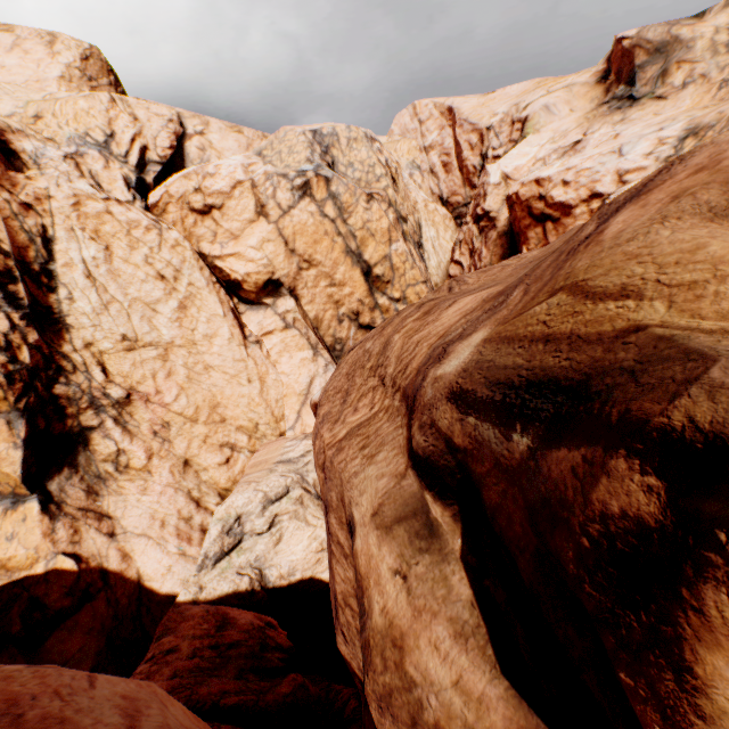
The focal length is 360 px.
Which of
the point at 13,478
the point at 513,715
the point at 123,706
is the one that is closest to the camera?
the point at 513,715

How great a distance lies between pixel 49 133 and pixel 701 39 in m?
41.8

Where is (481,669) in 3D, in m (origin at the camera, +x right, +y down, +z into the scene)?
(1.07, 2.78, 3.33)

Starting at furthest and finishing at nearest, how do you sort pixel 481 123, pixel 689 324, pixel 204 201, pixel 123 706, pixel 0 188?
1. pixel 481 123
2. pixel 204 201
3. pixel 0 188
4. pixel 123 706
5. pixel 689 324

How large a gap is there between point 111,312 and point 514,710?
22151 mm

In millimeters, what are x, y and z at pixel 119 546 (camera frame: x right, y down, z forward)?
(-10070, 7453, 14953)

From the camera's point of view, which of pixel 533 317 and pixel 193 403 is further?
pixel 193 403

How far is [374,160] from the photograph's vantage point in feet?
101

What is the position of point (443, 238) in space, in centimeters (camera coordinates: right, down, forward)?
(880, -1399, 4050)

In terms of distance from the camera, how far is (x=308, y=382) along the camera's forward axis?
24.5 meters

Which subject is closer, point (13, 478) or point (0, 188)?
point (13, 478)

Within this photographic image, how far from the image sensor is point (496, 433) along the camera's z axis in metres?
3.21

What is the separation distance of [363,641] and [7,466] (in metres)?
16.5

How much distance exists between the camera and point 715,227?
2.79 meters

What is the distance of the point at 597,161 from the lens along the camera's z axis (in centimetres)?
2125

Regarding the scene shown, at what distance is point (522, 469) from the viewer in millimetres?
2730

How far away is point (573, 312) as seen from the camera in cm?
305

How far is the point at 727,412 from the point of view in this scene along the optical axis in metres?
1.45

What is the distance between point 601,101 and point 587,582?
39902 millimetres

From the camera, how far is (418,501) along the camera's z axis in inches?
197

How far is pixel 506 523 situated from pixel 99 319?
21.4 m

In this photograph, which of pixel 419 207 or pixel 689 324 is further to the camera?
pixel 419 207

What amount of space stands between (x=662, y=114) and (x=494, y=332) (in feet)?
101
